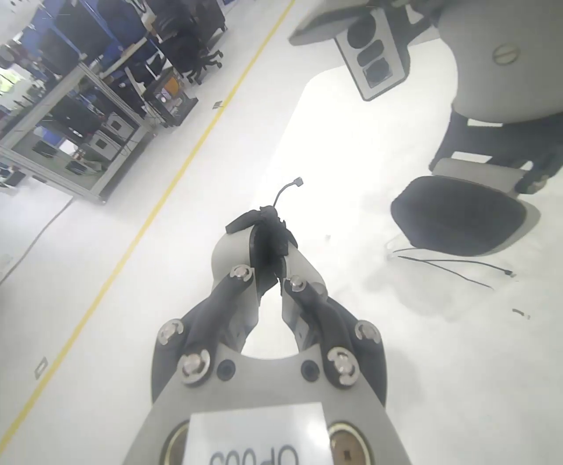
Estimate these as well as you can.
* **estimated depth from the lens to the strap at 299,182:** 39.7 centimeters
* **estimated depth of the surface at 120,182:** 258.2 centimeters
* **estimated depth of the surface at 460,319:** 21.1 centimeters
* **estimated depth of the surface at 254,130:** 177.3 centimeters
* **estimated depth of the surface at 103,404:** 120.8 centimeters
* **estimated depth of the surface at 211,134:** 209.9 centimeters
